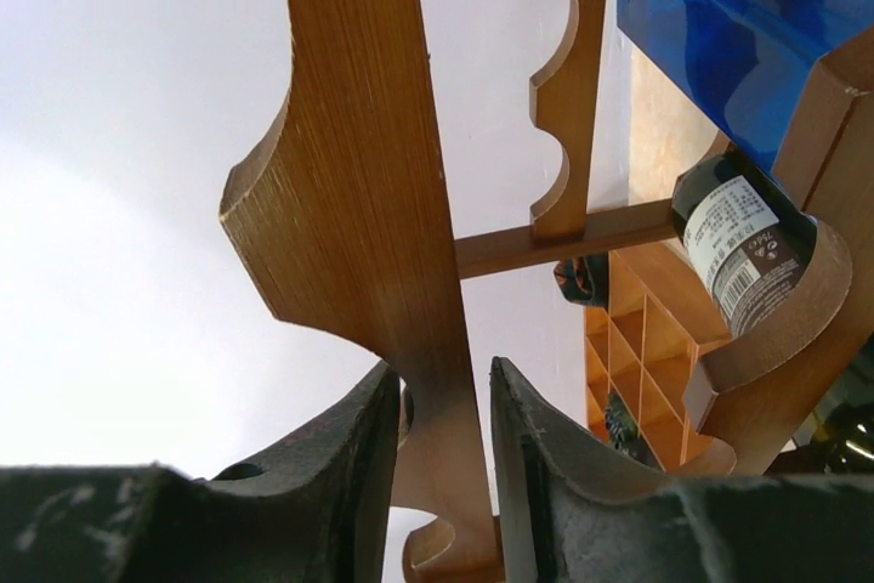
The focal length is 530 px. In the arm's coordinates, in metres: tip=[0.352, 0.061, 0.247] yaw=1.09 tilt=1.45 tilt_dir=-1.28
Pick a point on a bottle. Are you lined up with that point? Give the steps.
Bottle: at (748, 236)
Where the gripper would land if it went straight down: (779, 310)
Error right in the image ≈ -0.018 m
Error up in the image ≈ -0.106 m (measured in the arm's xy plane; from this camera angle, the point appears above the landing spot)
Image right, in the arm's axes = (cos(yaw), sin(yaw)) = (cos(1.09), sin(1.09)) = (0.462, 0.887)
Image up, in the arm's axes = (-sin(yaw), cos(yaw)) = (-0.887, 0.462)
Move = error right * image right + error up * image up = -0.018 * (0.462, 0.887) + (-0.106) * (-0.887, 0.462) = (0.086, -0.065) m
Goal = tip + move = (0.352, 0.061) + (0.086, -0.065) = (0.438, -0.004) m
Length of the move = sqrt(0.086^2 + (-0.065)^2) = 0.108 m
Lined up (within 0.02 m)? 0.108 >= 0.02, so no
